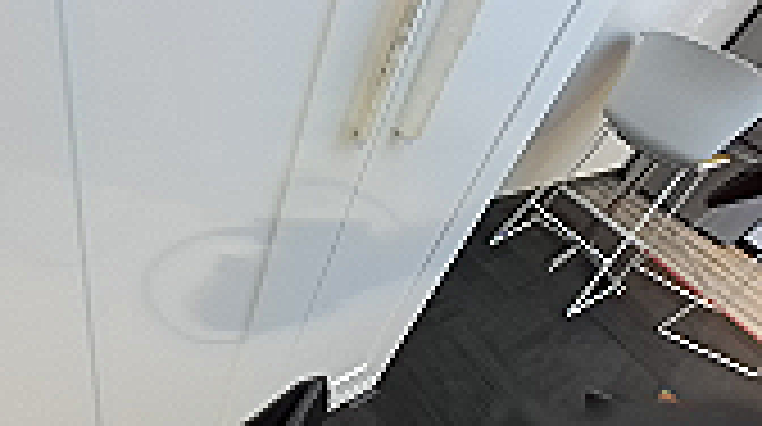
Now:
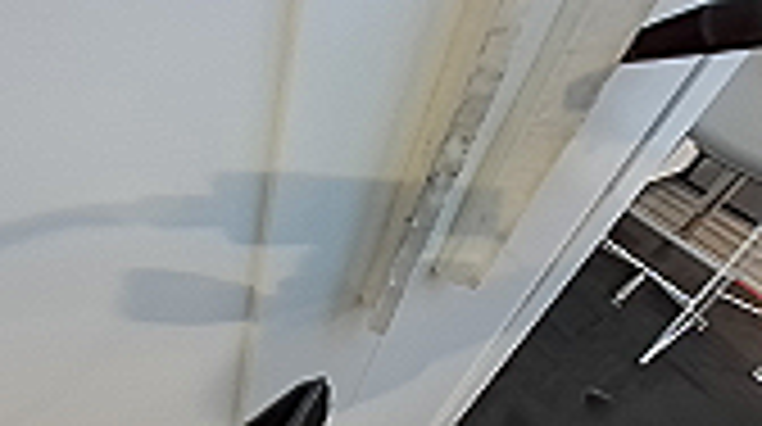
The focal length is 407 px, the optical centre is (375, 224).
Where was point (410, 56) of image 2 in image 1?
out of view
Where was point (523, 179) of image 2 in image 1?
[440, 66]
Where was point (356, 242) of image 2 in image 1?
[351, 88]
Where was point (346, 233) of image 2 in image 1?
[347, 80]
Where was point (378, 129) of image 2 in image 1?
[367, 19]
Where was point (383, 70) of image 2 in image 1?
out of view
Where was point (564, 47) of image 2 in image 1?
out of view
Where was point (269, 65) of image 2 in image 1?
out of view
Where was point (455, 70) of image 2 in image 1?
out of view
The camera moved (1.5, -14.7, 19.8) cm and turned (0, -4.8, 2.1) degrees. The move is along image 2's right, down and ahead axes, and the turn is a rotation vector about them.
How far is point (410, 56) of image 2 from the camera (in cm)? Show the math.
Match in image 1: out of view, so can't triangulate
Depth ≈ 15.4 cm
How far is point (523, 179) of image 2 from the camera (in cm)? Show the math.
Match in image 1: (440, 66)
Lens distortion: small
Without the rotation = (440, 66) rotated by (0, 4.8, -2.1) degrees = (470, 60)
Shift in y = 60 - 179 = -119 px
Pixels from centre = 60 - 224 = -164 px
Depth = (focal length · move down - pixels from centre · move ahead) / shift = (407 · (-14.7) - (-164) · 19.8) / (-119) = (-5982.9 - (-3247.2)) / (-119) = -2735.7 / (-119) = 23.0 cm
